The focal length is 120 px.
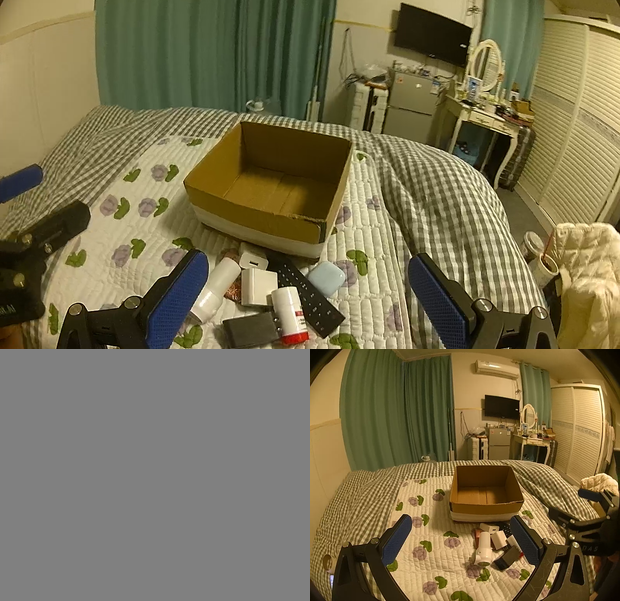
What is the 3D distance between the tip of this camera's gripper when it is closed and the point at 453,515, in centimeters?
22.9

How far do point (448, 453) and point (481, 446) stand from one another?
75.1 cm

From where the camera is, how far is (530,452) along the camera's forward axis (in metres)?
2.173

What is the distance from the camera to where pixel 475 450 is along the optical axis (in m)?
1.861

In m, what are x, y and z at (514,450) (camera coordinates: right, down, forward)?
(1.070, -0.610, 2.139)

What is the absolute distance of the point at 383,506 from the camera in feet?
1.210

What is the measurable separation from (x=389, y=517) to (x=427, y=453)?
211.4cm

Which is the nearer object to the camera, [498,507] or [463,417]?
[498,507]

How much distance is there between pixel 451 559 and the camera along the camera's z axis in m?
0.260

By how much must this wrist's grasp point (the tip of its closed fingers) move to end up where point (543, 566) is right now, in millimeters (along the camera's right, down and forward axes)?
(48, 14, -88)

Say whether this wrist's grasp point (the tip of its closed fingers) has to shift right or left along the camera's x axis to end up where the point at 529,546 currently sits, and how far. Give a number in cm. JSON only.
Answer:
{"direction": "right", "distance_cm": 5.2}

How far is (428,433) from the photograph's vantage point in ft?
6.883

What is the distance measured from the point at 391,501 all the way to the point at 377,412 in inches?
49.52

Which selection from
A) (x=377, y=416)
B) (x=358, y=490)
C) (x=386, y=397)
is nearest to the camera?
(x=358, y=490)

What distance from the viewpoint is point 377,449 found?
1.093m

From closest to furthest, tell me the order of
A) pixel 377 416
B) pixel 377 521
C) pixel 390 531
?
1. pixel 390 531
2. pixel 377 521
3. pixel 377 416

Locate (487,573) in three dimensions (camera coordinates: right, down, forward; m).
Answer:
(0.068, 0.229, 0.226)

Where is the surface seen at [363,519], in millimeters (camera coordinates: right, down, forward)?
(-321, 125, 283)

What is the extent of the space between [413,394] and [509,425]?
1979mm

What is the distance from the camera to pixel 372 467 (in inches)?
40.93

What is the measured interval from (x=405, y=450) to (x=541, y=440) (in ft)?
8.280

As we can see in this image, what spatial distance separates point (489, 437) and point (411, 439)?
1.443 m

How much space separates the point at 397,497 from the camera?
41.4 cm

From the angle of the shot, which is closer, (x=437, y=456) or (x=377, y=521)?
(x=377, y=521)

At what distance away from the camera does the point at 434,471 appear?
630 mm

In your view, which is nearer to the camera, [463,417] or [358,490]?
[358,490]

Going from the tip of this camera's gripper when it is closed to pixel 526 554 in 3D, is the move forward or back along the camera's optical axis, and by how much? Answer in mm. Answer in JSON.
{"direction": "back", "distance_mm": 61}
